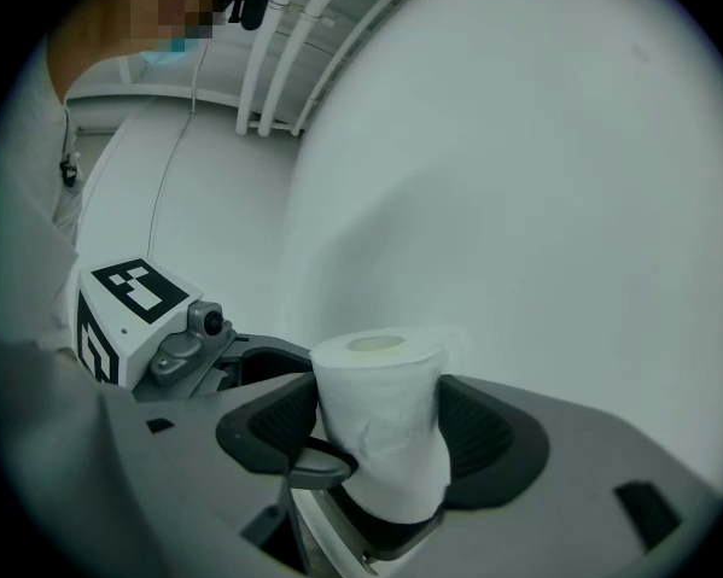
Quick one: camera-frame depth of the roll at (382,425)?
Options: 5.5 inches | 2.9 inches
2.9 inches
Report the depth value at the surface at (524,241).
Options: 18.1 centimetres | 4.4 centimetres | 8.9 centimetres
8.9 centimetres
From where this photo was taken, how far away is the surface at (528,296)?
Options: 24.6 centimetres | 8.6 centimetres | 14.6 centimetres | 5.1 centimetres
8.6 centimetres
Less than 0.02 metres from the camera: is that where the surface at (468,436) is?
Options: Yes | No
No
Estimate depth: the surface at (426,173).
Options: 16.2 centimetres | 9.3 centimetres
16.2 centimetres
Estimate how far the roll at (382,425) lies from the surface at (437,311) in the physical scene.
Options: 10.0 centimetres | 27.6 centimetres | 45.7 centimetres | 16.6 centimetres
10.0 centimetres
